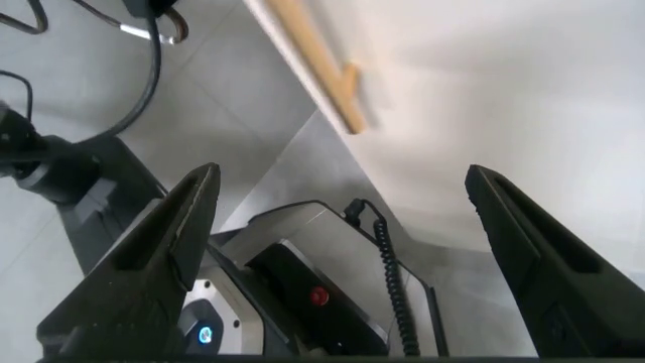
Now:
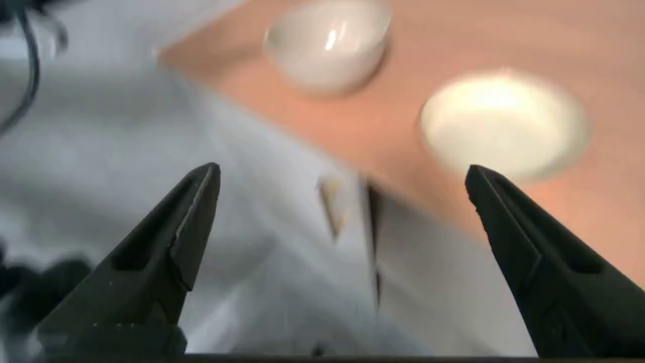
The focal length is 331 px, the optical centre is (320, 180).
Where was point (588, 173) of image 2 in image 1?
out of view
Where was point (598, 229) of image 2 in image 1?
out of view
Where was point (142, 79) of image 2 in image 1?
out of view
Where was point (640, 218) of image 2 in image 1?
out of view
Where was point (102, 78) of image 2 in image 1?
out of view
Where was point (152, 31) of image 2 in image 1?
out of view
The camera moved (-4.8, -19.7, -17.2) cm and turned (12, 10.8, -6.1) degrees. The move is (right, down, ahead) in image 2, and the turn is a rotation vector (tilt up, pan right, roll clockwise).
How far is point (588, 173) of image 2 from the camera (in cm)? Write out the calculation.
In image 1: out of view, so can't triangulate
Depth by eye ≈ 27.2 cm
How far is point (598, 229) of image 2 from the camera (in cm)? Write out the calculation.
In image 1: out of view, so can't triangulate
Depth by eye ≈ 24.8 cm
